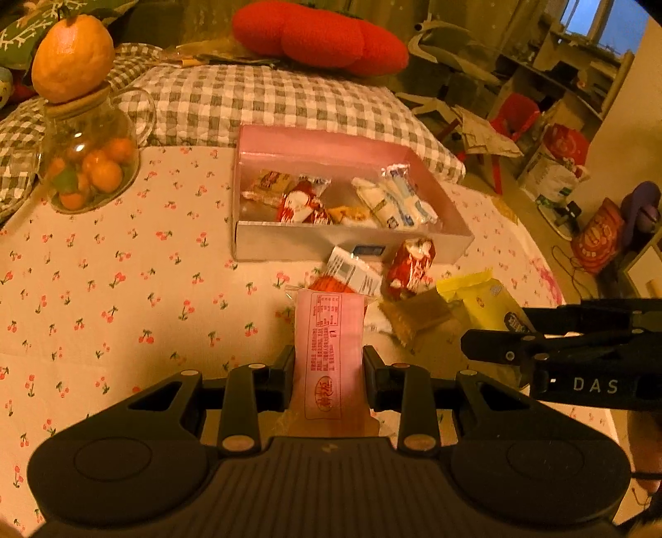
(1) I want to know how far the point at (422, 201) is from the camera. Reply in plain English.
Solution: The point at (422, 201) has a depth from the camera of 401 mm.
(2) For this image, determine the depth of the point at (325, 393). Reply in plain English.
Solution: In camera coordinates, the point at (325, 393) has a depth of 131 mm.
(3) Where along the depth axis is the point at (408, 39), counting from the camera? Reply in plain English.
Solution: Seen from the camera, the point at (408, 39) lies at a depth of 1513 mm.
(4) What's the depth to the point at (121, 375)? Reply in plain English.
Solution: Relative to the camera, the point at (121, 375) sits at a depth of 184 mm.
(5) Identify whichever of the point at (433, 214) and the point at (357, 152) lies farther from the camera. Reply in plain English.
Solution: Ranking the point at (433, 214) and the point at (357, 152) by depth, the farther comes out as the point at (357, 152).
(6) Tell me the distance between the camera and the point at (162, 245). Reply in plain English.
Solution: The point at (162, 245) appears at a camera distance of 265 mm.
